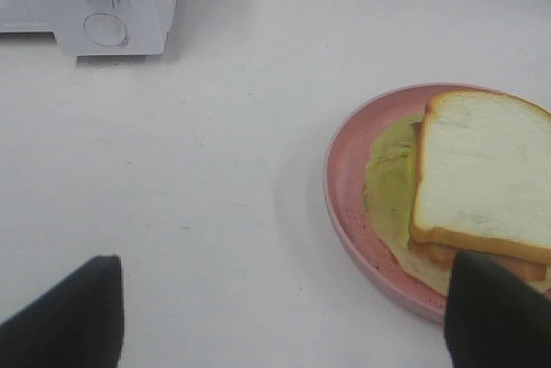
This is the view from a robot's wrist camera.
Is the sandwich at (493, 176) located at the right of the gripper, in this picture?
yes
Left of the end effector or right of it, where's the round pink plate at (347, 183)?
right
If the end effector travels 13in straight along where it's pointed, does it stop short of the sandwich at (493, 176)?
no
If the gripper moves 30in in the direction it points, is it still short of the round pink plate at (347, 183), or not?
no
